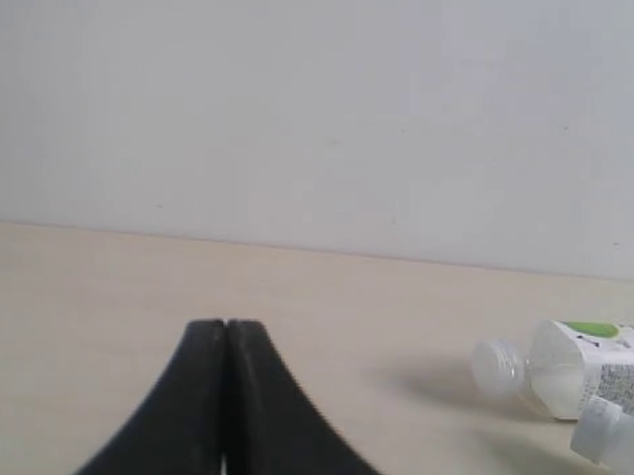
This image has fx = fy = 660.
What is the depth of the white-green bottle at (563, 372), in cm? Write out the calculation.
Actual size ≈ 7.0 cm
Edge pixels: (563, 321), (563, 418)
Size in pixels = 418 - 321 = 97 px
Depth = focal length × actual size / size in pixels = 660 × 7.0 / 97 = 47.6 cm
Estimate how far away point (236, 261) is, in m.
0.683
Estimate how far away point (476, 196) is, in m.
0.713
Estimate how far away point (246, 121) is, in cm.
66.9
